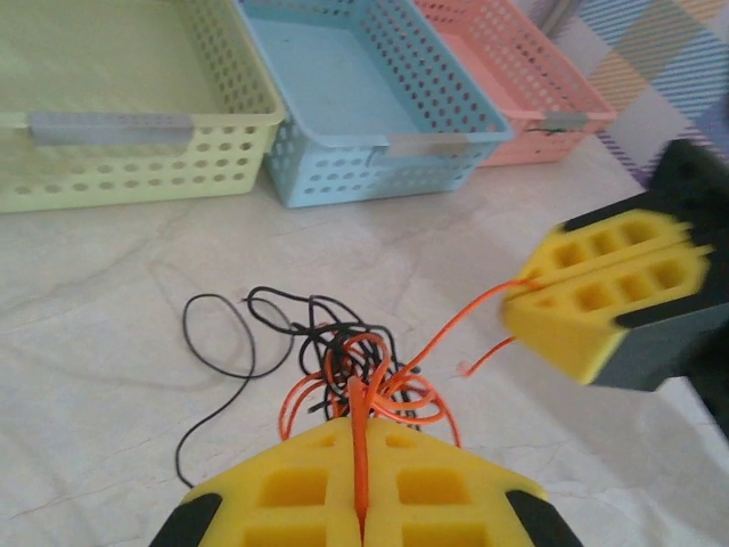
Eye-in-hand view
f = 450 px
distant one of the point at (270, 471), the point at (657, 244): the point at (657, 244)
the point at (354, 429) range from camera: 0.082 m
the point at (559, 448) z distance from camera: 0.324 m
